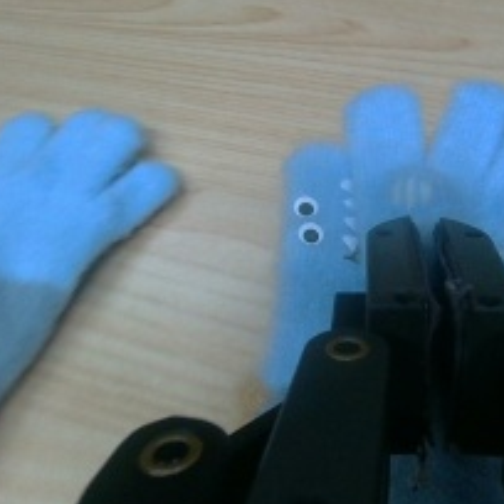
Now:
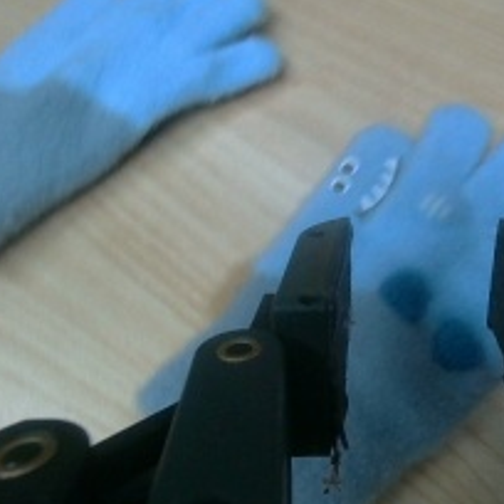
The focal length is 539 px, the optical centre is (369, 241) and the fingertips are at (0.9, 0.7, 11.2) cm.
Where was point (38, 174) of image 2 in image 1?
out of view
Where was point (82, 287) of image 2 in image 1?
[68, 464]
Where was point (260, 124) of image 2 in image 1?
[179, 240]
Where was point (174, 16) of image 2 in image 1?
[50, 166]
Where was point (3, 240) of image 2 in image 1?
out of view
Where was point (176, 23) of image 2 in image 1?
[57, 172]
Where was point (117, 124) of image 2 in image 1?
[43, 292]
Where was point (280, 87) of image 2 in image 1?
[183, 200]
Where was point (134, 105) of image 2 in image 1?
[53, 267]
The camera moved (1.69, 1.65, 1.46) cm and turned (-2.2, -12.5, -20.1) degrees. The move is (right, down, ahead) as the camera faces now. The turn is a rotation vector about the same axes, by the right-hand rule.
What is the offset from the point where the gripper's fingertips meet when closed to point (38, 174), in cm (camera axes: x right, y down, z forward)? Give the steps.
In image 1: out of view, so can't triangulate
Estimated depth ≈ 15.5 cm
Right of the camera = (x - centre x) × depth / focal length = (38 - 369) × 15.5 / 539 = -9.5 cm
Down from the camera = (y - centre y) × depth / focal length = (174 - 241) × 15.5 / 539 = -1.9 cm
From the fingertips = (right, down, depth) - fingertips = (-9.5, -1.9, 15.5) - (0.9, 0.7, 11.2) = (-10.4, -2.6, 4.3) cm
If I closed now, would that point be between the fingertips? no
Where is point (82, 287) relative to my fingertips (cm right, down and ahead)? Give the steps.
In image 1: (68, 464)
Lens distortion: small
With the camera's turn undone = (68, 464) rotated by (2.2, 12.5, 20.1) degrees = (161, 335)
Disparity in x = 161 - 82 = 79 px
Pixels from centre = 161 - 369 = -208 px
Depth = (focal length × move right - pixels from centre × move ahead) / disparity = (539 × 1.69 - (-208) × 1.46) / 79 = (910.91 - (-303.68)) / 79 = 1214.59 / 79 = 15.4 cm
Right of the camera = (x - centre x) × depth / focal length = (82 - 369) × 15.4 / 539 = -8.2 cm
Down from the camera = (y - centre y) × depth / focal length = (287 - 241) × 15.4 / 539 = 1.3 cm
From the fingertips = (right, down, depth) - fingertips = (-8.2, 1.3, 15.4) - (0.9, 0.7, 11.2) = (-9.1, 0.6, 4.2) cm
If I closed now, would that point be between the fingertips? no
